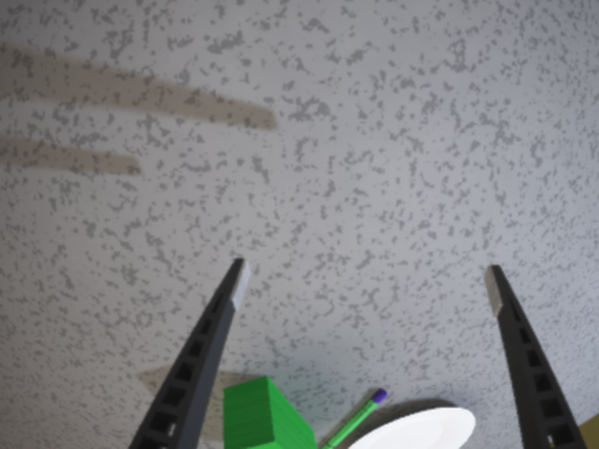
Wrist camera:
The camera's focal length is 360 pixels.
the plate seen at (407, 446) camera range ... 310mm
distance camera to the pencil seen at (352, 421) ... 270mm
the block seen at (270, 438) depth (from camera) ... 194mm
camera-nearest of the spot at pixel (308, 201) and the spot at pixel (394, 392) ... The spot at pixel (308, 201)
